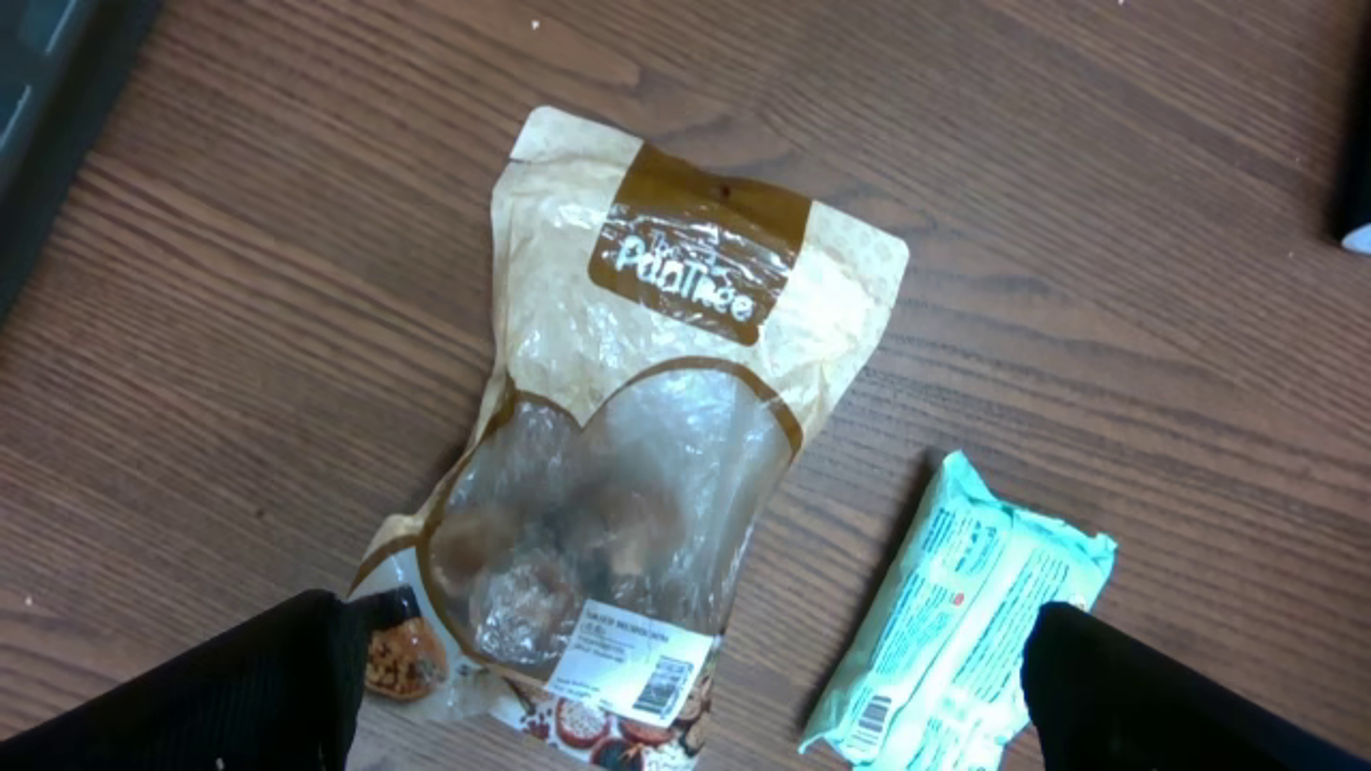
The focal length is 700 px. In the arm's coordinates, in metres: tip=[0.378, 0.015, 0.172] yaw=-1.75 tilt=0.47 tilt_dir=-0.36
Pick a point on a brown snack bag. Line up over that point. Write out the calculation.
Brown snack bag: at (697, 290)
Going straight down, the gripper lands at: (645, 486)
Error right in the picture: about 0.018 m
Error up in the picture: about 0.069 m
Picture right, in the arm's axes = (cos(yaw), sin(yaw)) = (cos(-1.75), sin(-1.75)) = (-0.178, -0.984)
Picture up, in the arm's axes = (-sin(yaw), cos(yaw)) = (0.984, -0.178)
Move = error right * picture right + error up * picture up = 0.018 * (-0.178, -0.984) + 0.069 * (0.984, -0.178) = (0.065, -0.030) m
Target = tip + move = (0.378, 0.015) + (0.065, -0.030) = (0.443, -0.015) m
Distance to move = sqrt(0.065^2 + (-0.030)^2) = 0.072 m
Already lined up (within 0.02 m)? 0.072 >= 0.02, so no
